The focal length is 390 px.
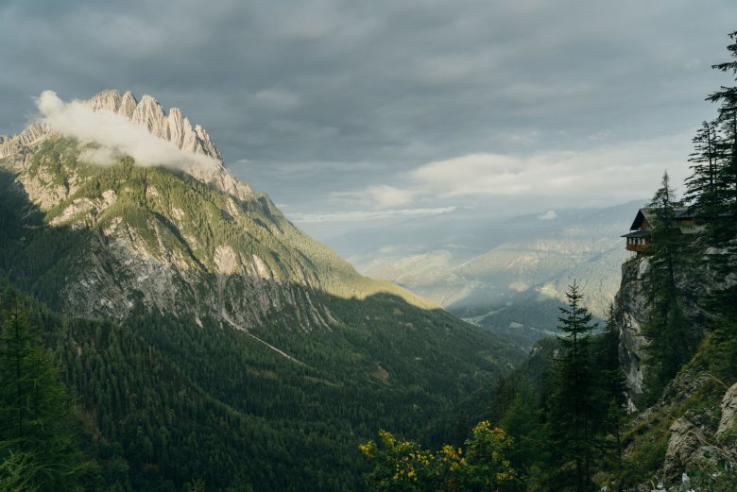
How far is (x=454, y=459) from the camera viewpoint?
2478 cm

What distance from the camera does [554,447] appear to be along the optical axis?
87.1ft

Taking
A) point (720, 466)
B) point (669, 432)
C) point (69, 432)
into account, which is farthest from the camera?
point (69, 432)

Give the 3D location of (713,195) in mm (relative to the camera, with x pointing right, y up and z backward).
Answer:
(31672, 4593, -36219)

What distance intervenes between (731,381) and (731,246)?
15104 millimetres

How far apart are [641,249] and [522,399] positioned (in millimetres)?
35065

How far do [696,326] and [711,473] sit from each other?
156 ft

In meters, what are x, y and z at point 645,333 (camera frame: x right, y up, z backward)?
(35.68, -11.31, -50.81)

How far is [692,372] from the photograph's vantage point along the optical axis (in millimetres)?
36781

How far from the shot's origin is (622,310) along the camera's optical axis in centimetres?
7206

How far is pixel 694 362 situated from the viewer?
128 feet

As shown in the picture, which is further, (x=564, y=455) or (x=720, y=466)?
(x=564, y=455)

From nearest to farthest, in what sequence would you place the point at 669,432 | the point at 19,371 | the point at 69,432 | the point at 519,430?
the point at 669,432, the point at 19,371, the point at 69,432, the point at 519,430

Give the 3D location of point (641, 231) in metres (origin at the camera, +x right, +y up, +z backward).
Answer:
(52.46, 2.73, -76.00)

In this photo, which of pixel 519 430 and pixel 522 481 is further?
pixel 519 430

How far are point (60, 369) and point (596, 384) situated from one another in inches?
1565

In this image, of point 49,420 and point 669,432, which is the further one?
point 49,420

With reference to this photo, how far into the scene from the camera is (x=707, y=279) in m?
51.3

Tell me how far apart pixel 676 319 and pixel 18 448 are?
205ft

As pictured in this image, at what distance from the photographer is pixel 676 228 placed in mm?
48406

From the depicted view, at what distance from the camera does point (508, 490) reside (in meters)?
30.8

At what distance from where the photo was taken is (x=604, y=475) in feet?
90.1

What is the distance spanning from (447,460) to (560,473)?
8.72 metres
